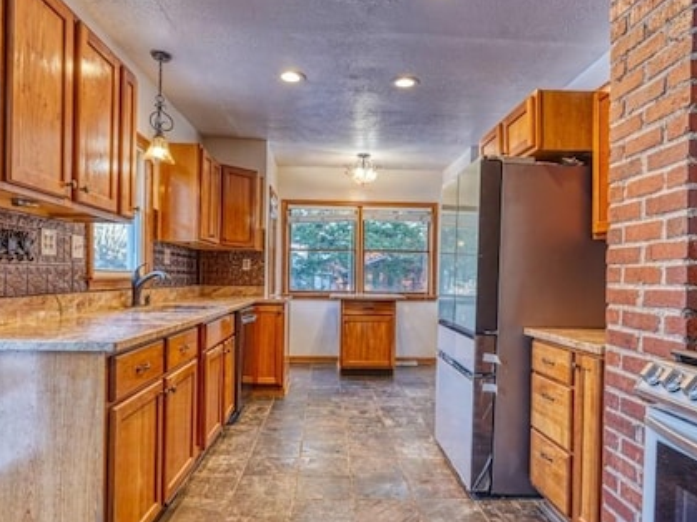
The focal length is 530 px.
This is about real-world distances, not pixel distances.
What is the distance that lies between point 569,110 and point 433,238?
164 inches

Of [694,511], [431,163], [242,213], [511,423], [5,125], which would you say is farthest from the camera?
[431,163]

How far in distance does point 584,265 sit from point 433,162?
3.92 metres

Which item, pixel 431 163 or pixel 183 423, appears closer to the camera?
pixel 183 423

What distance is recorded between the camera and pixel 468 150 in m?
5.55

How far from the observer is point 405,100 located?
13.3 feet

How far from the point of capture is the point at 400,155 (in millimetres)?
5900

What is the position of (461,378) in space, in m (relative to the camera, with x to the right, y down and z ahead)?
(0.60, 0.62, 2.73)

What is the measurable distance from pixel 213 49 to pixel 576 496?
2.99m

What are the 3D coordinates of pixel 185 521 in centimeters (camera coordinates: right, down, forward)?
(-70, 112, 224)

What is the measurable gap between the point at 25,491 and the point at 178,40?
8.01 feet

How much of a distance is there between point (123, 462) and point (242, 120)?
11.2ft

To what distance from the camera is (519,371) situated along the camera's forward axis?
2484 millimetres

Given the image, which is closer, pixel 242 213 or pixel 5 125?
pixel 5 125

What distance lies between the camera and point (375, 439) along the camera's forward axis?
337 cm

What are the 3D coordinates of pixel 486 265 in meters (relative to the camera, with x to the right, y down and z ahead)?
(0.66, 0.02, 2.49)

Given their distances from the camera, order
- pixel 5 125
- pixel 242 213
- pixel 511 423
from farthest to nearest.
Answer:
pixel 242 213 → pixel 511 423 → pixel 5 125

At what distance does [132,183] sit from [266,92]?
1.65m

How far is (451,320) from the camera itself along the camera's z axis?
2.98m

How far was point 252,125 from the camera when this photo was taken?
4780 mm

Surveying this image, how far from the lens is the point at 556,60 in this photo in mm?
3227

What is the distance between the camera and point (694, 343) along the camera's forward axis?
136 centimetres

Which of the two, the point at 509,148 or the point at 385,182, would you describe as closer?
the point at 509,148
